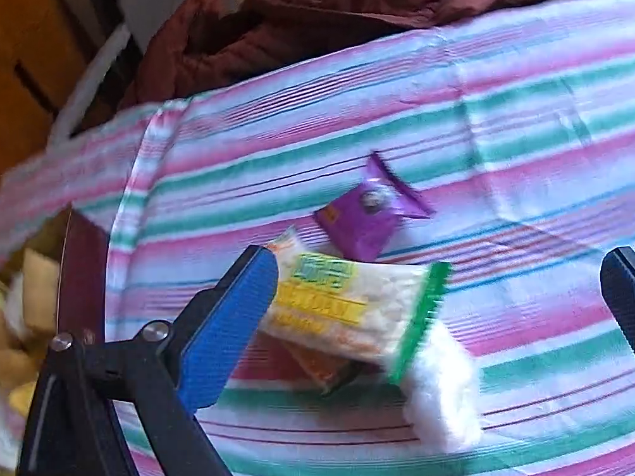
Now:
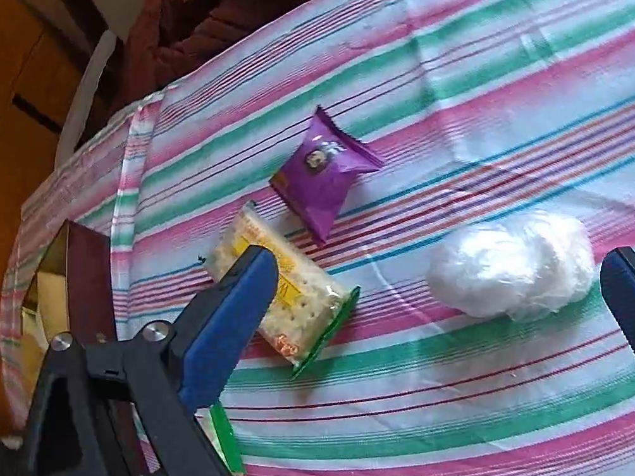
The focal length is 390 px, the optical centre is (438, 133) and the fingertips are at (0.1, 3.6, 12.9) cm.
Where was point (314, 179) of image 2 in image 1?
[367, 218]
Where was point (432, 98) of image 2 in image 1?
[478, 160]
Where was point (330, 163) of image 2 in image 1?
[386, 204]
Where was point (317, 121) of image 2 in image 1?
[373, 165]
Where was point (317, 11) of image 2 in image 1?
[366, 59]
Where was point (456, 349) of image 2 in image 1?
[488, 383]
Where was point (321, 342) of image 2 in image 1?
[359, 369]
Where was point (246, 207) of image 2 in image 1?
[290, 233]
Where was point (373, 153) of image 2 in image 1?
[424, 201]
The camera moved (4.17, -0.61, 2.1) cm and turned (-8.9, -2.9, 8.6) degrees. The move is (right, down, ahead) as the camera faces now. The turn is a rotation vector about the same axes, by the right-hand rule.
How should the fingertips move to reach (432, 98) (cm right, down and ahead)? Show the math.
Match in image 1: (478, 160)
Lens distortion: small
With the camera's turn undone = (478, 160) rotated by (8.9, 2.9, -8.6) degrees = (497, 92)
Parallax in x = 497 − 432 = 65 px
Pixels from centre = 497 − 438 = 59 px
Depth = (focal length × move right − pixels from centre × move ahead) / parallax = (390 × 4.17 − 59 × 2.1) / 65 = (1626.3 − 123.9) / 65 = 1502.4 / 65 = 23.1 cm
Right of the camera = (x − centre x) × depth / focal length = (432 − 438) × 23.1 / 390 = -0.4 cm
Down from the camera = (y − centre y) × depth / focal length = (98 − 133) × 23.1 / 390 = -2.1 cm
From the fingertips = (right, down, depth) − fingertips = (-0.4, -2.1, 23.1) − (0.1, 3.6, 12.9) = (-0.5, -5.7, 10.2) cm
Is that point where the fingertips would close? no
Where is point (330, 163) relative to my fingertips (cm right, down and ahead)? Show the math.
Match in image 1: (386, 204)
Lens distortion: small
With the camera's turn undone = (386, 204) rotated by (8.9, 2.9, -8.6) degrees = (413, 148)
Parallax in x = 413 − 330 = 83 px
Pixels from centre = 413 − 438 = -25 px
Depth = (focal length × move right − pixels from centre × move ahead) / parallax = (390 × 4.17 − (-25) × 2.1) / 83 = (1626.3 − (-52.5)) / 83 = 1678.8 / 83 = 20.2 cm
Right of the camera ≈ -5.8 cm
Down from the camera ≈ 1.6 cm
From the fingertips = (right, down, depth) − fingertips = (-5.8, 1.6, 20.2) − (0.1, 3.6, 12.9) = (-5.9, -2.0, 7.3) cm
Is that point where the fingertips would close? no
